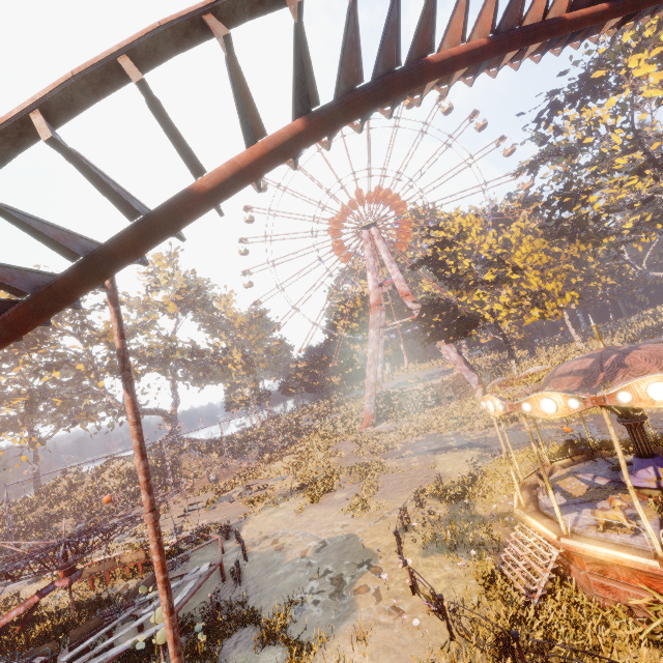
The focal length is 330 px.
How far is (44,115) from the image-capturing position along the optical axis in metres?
3.19

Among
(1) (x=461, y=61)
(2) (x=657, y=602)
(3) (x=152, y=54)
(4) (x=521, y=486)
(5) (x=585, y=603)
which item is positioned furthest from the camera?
(4) (x=521, y=486)

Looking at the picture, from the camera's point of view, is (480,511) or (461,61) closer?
(461,61)

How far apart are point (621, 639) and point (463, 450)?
17.1 m

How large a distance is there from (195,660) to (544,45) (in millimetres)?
20157

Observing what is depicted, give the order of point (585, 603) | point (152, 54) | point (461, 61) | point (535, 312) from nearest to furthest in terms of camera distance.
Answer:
point (152, 54) < point (461, 61) < point (585, 603) < point (535, 312)

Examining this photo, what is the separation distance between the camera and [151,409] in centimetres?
4556

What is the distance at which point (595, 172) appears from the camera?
2828cm

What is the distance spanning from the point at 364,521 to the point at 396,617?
22.1 feet

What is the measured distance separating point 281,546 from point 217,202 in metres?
16.9

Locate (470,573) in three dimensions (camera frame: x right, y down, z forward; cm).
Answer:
(450, 782, 1071)

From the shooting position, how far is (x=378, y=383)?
1860 inches

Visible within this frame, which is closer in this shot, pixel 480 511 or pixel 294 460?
pixel 480 511

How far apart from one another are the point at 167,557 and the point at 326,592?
10209mm

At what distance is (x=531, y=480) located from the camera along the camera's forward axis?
40.9 feet

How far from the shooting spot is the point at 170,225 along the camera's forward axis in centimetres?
398

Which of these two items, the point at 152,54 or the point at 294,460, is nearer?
the point at 152,54

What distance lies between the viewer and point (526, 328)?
62.6 meters

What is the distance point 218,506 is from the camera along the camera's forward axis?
26781mm

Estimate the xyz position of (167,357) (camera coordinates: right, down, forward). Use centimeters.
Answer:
(-2083, 335, 4206)

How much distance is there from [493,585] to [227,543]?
14.4 metres

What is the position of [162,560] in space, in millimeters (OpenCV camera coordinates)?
(-2403, 3255, 4703)

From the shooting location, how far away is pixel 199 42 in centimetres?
352
